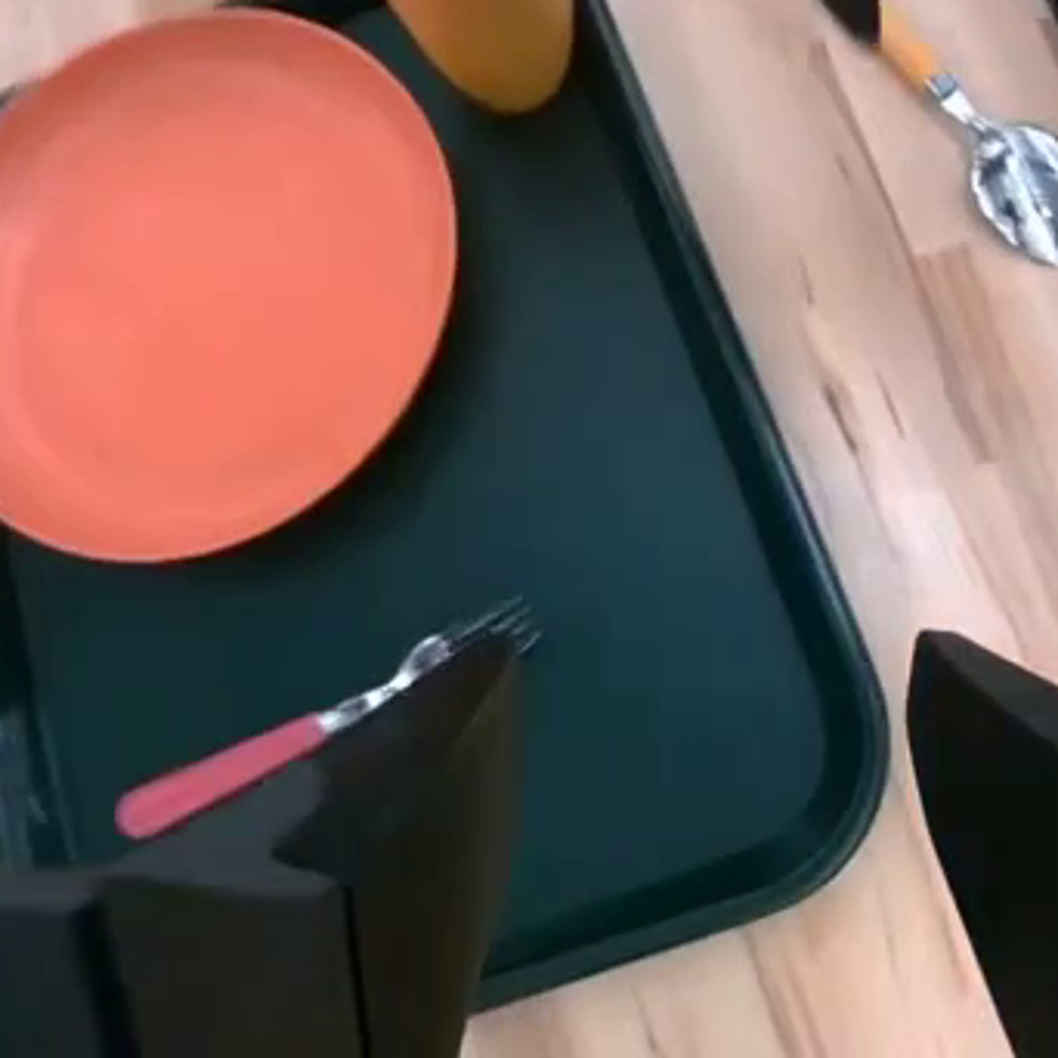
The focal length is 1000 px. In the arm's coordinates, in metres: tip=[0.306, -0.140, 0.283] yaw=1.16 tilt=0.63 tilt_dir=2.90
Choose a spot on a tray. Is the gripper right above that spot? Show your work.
Tray: pixel (580, 481)
Spot straight below the gripper: (733, 743)
Error right in the picture ≈ -0.059 m
Error up in the picture ≈ 0.105 m
Picture right, in the arm's axes = (cos(yaw), sin(yaw)) = (cos(1.16), sin(1.16)) = (0.399, 0.917)
Picture up, in the arm's axes = (-sin(yaw), cos(yaw)) = (-0.917, 0.399)
Move = error right × picture right + error up × picture up = -0.059 × (0.399, 0.917) + 0.105 × (-0.917, 0.399) = (-0.120, -0.012) m
New position = tip + move = (0.306, -0.140) + (-0.120, -0.012) = (0.186, -0.152) m
Length of the move = √((-0.120)² + (-0.012)²) = 0.121 m
Lined up (within 0.02 m)? 0.121 ≥ 0.02, so no
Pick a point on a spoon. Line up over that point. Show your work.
Spoon: pixel (1031, 193)
Spot straight below the gripper: (733, 743)
Error right in the picture ≈ 0.127 m
Error up in the picture ≈ 0.217 m
Picture right, in the arm's axes = (cos(yaw), sin(yaw)) = (cos(1.16), sin(1.16)) = (0.399, 0.917)
Picture up, in the arm's axes = (-sin(yaw), cos(yaw)) = (-0.917, 0.399)
Move = error right × picture right + error up × picture up = 0.127 × (0.399, 0.917) + 0.217 × (-0.917, 0.399) = (-0.148, 0.203) m
New position = tip + move = (0.306, -0.140) + (-0.148, 0.203) = (0.158, 0.063) m
Length of the move = √((-0.148)² + 0.203²) = 0.251 m
Already lined up (within 0.02 m)? 0.251 ≥ 0.02, so no
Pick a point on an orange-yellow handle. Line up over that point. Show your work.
Orange-yellow handle: pixel (907, 54)
Spot straight below the gripper: (733, 743)
Error right in the picture ≈ 0.081 m
Error up in the picture ≈ 0.282 m
Picture right, in the arm's axes = (cos(yaw), sin(yaw)) = (cos(1.16), sin(1.16)) = (0.399, 0.917)
Picture up, in the arm's axes = (-sin(yaw), cos(yaw)) = (-0.917, 0.399)
Move = error right × picture right + error up × picture up = 0.081 × (0.399, 0.917) + 0.282 × (-0.917, 0.399) = (-0.226, 0.187) m
New position = tip + move = (0.306, -0.140) + (-0.226, 0.187) = (0.080, 0.047) m
Length of the move = √((-0.226)² + 0.187²) = 0.293 m
Already lined up (within 0.02 m)? 0.293 ≥ 0.02, so no
